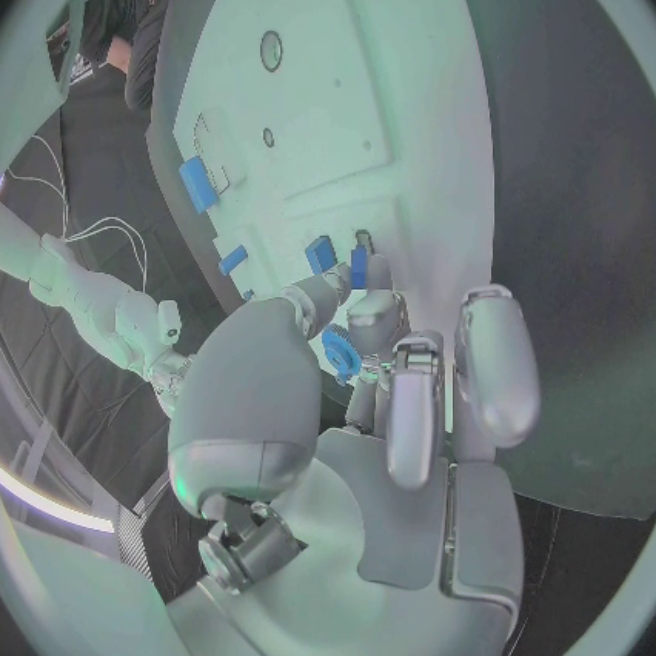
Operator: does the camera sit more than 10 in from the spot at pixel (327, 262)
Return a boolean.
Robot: False
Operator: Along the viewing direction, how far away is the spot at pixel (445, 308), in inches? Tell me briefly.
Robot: The camera is 4.9 in from the spot at pixel (445, 308).
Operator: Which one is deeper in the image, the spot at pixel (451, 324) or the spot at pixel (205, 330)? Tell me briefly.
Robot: The spot at pixel (205, 330), by depth.
